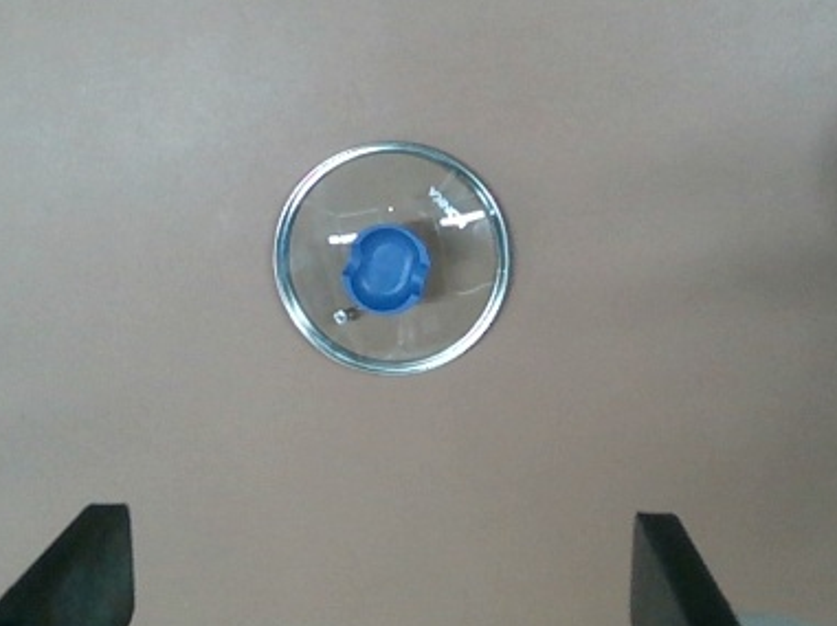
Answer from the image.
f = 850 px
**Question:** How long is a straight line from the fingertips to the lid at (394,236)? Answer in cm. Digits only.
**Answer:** 42.0

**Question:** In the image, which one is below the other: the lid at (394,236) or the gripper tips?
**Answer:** the gripper tips

